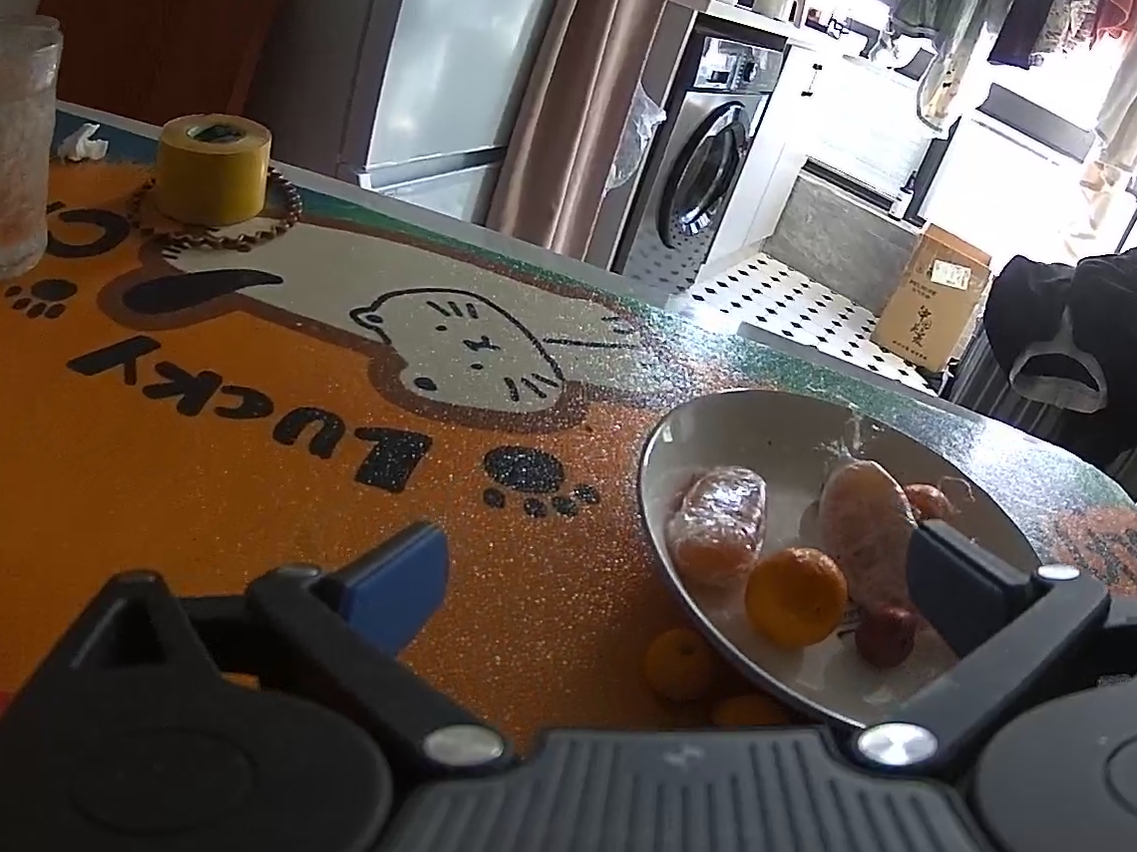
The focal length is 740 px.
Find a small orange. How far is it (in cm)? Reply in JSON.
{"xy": [798, 585], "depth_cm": 26.3}
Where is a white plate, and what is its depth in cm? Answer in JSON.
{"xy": [792, 441], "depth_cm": 37.5}
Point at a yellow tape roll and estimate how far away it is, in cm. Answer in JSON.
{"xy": [210, 157], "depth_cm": 37.2}
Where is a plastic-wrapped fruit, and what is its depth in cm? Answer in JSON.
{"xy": [715, 531], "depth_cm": 27.8}
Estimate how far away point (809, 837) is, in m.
0.047
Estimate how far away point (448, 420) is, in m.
0.332
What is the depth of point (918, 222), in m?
2.708
